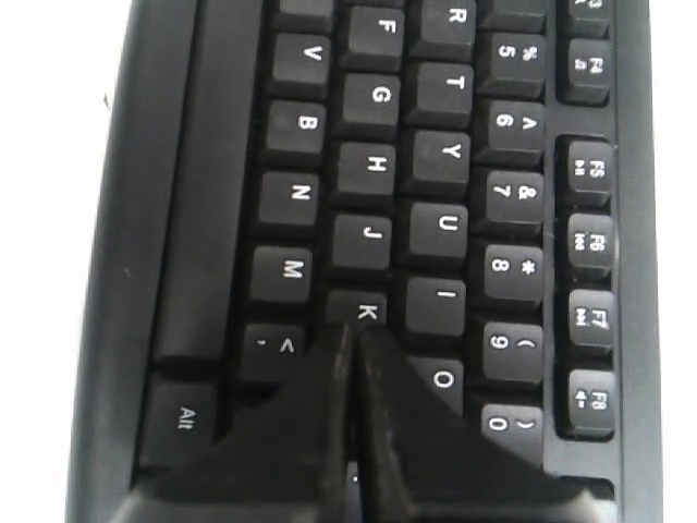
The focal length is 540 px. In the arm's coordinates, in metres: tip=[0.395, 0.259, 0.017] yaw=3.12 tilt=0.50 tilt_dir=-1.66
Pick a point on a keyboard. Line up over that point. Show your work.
Keyboard: at (425, 168)
Where the gripper would land: (352, 384)
Gap right in the picture ≈ 0.018 m
Gap up in the picture ≈ 0.054 m
Picture right, in the arm's axes = (cos(yaw), sin(yaw)) = (cos(3.12), sin(3.12)) = (-1.000, 0.022)
Picture up, in the arm's axes = (-sin(yaw), cos(yaw)) = (-0.022, -1.000)
Move = gap right · picture right + gap up · picture up = 0.018 · (-1.000, 0.022) + 0.054 · (-0.022, -1.000) = (-0.019, -0.054) m
New position = tip + move = (0.395, 0.259) + (-0.019, -0.054) = (0.376, 0.205) m
Length of the move = √((-0.019)² + (-0.054)²) = 0.057 m
Lined up before the move (within 0.02 m)? 0.057 ≥ 0.02, so no
